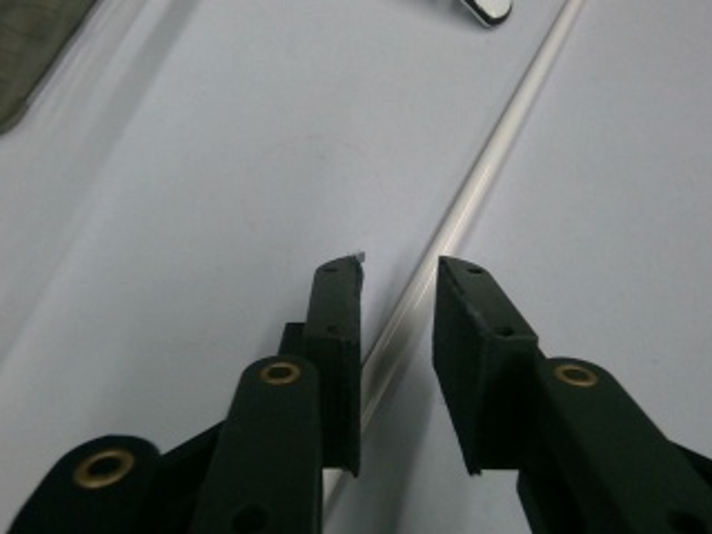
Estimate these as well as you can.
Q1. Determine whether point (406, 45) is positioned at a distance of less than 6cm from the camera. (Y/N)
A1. N

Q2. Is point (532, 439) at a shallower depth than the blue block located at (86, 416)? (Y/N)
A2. Not in frame

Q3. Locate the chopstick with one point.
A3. (486, 179)

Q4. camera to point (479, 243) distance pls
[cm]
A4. 13.2

